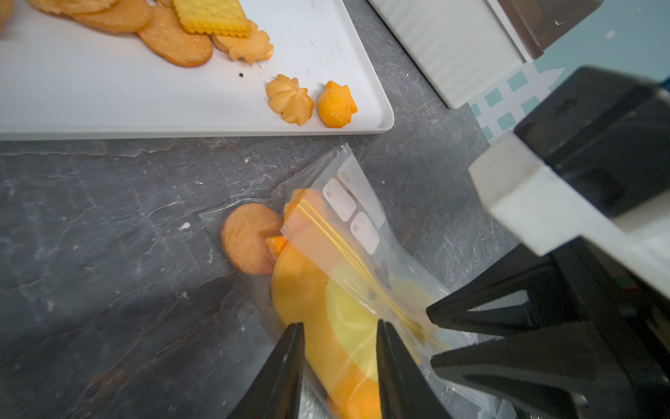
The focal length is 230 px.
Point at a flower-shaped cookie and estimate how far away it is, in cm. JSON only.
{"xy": [291, 102], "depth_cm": 19.4}
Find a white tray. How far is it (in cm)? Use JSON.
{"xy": [87, 85], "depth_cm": 12.3}
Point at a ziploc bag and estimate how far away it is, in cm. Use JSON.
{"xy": [336, 275], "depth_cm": 14.0}
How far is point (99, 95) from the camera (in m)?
0.125
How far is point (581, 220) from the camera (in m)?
0.069
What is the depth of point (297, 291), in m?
0.132
